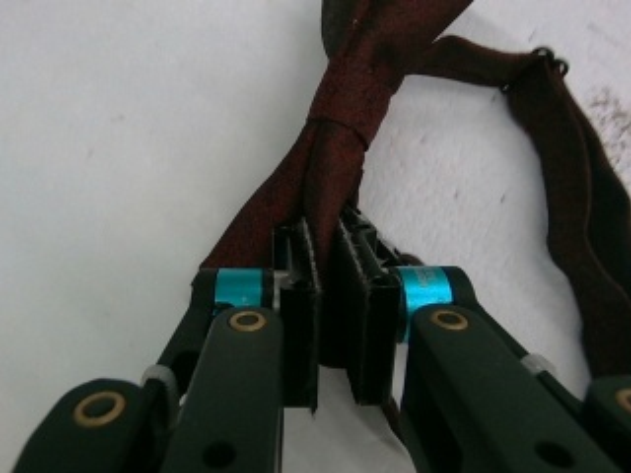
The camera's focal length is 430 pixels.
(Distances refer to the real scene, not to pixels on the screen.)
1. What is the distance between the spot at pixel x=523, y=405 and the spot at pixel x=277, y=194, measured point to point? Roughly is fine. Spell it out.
six centimetres
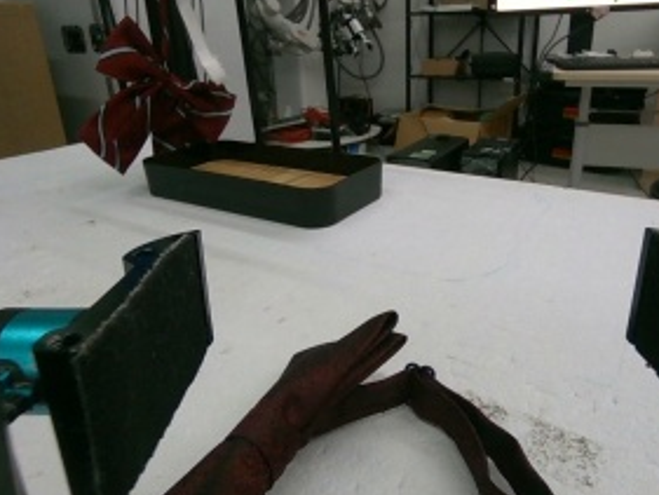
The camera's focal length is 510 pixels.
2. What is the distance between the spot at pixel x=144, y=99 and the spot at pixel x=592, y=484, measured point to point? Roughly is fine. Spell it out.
forty-five centimetres
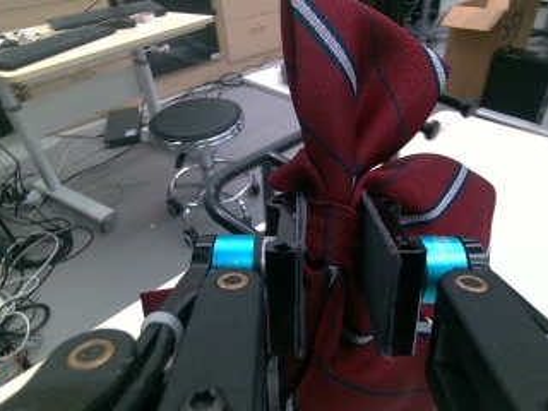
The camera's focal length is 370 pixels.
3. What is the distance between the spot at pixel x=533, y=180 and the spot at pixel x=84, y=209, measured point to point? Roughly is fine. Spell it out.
one hundred fifty-one centimetres
